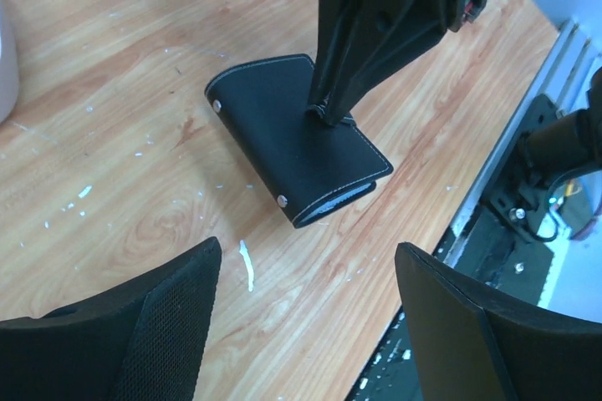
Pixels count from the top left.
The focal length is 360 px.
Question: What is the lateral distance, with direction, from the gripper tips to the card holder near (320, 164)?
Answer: 0.005 metres right

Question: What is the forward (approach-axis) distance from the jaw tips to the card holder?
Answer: 0.066 metres

